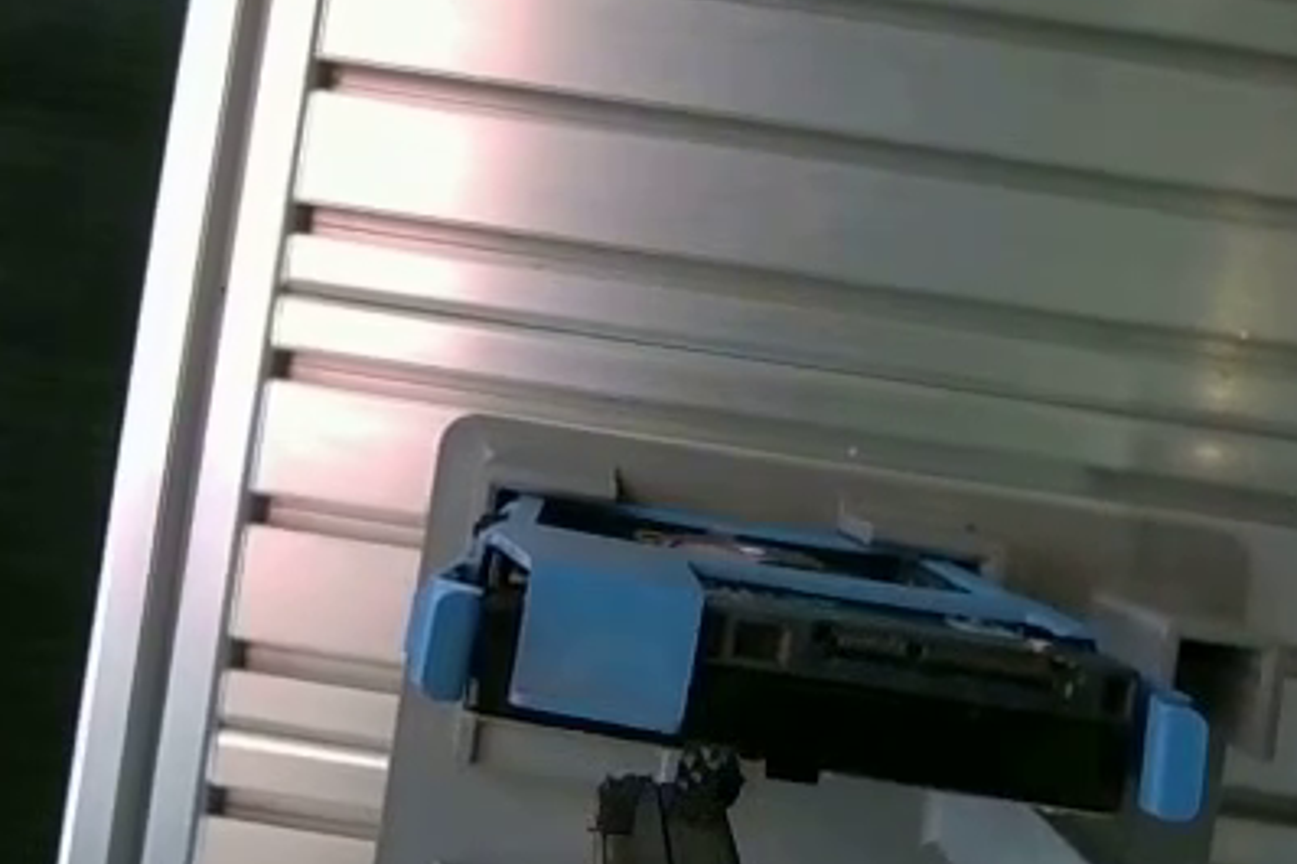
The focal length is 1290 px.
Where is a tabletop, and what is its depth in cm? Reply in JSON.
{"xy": [910, 86], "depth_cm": 35.1}
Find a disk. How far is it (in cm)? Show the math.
Position in the image: (796, 656)
Endpoints: (417, 595), (1203, 719)
Size in the image = √((1203 − 417)² + (719 − 595)²) = 796 px
Real size ≈ 11.4 cm
Distance = focal length × real size / size in the image = 1290 × 11.4 / 796 = 18.5 cm
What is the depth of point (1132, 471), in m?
0.348
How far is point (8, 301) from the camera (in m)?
1.190
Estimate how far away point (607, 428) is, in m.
0.349
